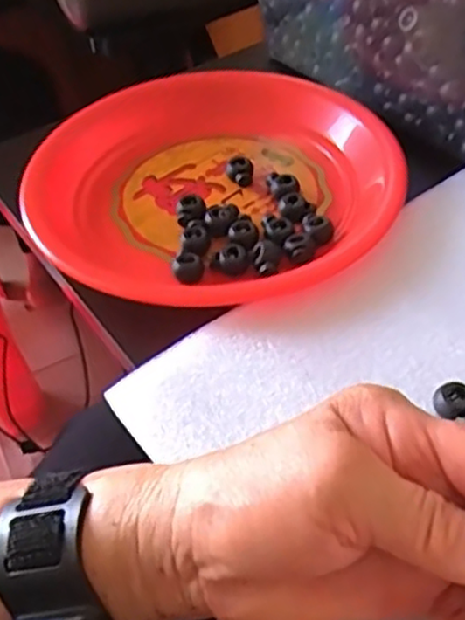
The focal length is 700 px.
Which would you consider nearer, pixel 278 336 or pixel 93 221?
pixel 278 336

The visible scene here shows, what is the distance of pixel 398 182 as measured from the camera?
0.405 meters

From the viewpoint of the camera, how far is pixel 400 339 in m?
0.347

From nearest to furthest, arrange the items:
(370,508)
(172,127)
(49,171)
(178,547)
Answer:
(370,508), (178,547), (49,171), (172,127)

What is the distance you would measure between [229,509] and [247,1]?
0.557 meters

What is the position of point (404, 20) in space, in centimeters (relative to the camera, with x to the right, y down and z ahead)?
(10.6, -17.9, 42.1)

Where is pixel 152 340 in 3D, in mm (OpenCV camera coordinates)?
(-42, 15, 370)

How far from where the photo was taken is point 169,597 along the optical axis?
0.826 feet

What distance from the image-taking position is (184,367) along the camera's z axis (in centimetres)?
34.2

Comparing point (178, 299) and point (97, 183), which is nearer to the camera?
point (178, 299)

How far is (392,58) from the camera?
1.468ft

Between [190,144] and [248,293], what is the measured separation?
17.0cm

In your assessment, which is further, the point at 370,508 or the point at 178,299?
the point at 178,299

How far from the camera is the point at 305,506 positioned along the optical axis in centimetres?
21.7

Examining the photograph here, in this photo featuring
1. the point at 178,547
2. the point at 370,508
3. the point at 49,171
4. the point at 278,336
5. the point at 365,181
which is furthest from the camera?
the point at 49,171

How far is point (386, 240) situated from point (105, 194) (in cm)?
19.2

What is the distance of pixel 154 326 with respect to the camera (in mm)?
366

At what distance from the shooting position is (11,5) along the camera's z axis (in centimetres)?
116.6

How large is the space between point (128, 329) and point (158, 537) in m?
0.146

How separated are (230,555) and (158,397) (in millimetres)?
113

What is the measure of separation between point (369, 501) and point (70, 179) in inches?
12.42

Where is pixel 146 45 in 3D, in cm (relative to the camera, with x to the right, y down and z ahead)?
(-8.2, -25.1, 64.8)

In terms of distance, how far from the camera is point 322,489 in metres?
0.217
